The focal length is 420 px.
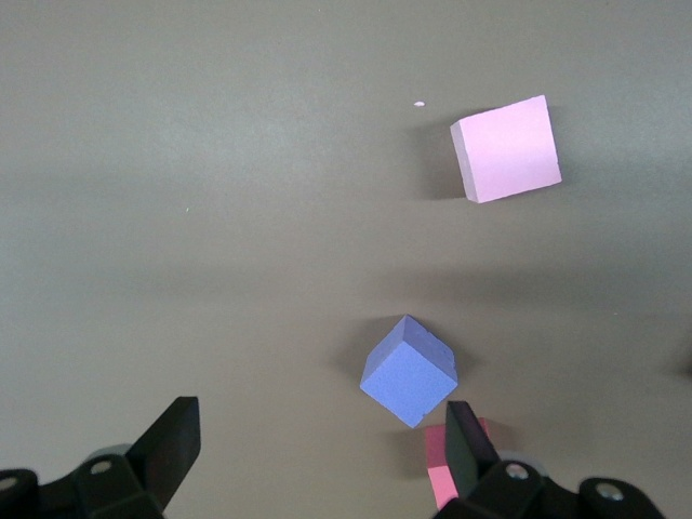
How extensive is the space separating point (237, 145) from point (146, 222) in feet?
0.400

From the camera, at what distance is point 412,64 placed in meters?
0.345

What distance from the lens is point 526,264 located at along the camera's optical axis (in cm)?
37.3

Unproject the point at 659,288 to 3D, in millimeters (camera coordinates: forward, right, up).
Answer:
(363, 271, -21)

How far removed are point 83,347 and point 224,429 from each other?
179 millimetres

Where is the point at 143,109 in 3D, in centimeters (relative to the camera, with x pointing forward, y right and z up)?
(38.4, -19.0, 14.2)

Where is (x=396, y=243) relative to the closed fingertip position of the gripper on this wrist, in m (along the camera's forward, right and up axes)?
(0.219, 0.053, 0.081)

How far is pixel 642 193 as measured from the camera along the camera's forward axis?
346mm

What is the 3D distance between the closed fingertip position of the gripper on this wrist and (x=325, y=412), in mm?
288

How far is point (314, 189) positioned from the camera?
38.1 cm

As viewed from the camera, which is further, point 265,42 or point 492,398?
point 492,398

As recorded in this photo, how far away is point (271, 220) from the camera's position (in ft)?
1.290

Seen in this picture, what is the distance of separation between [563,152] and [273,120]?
25.0cm

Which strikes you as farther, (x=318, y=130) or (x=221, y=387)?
(x=221, y=387)

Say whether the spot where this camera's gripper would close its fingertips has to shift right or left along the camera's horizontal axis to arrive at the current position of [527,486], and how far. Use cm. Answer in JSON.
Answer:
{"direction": "right", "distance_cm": 5.3}

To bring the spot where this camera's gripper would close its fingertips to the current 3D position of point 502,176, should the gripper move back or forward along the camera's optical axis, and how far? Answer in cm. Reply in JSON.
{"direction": "forward", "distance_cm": 13.6}

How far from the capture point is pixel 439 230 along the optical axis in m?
0.376

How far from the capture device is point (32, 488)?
98mm

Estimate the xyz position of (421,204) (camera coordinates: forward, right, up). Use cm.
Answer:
(37.2, 6.4, 5.3)

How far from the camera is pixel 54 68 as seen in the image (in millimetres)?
385

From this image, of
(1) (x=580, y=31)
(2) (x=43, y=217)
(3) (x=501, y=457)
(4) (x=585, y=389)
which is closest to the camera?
(3) (x=501, y=457)

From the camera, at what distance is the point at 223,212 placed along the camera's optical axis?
0.398m

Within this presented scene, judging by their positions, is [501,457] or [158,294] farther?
[158,294]

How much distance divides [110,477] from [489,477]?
0.093 meters

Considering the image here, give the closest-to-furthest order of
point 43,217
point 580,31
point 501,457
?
point 501,457, point 580,31, point 43,217

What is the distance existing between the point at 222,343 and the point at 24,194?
0.250 m

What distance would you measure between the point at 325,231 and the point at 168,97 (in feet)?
0.616
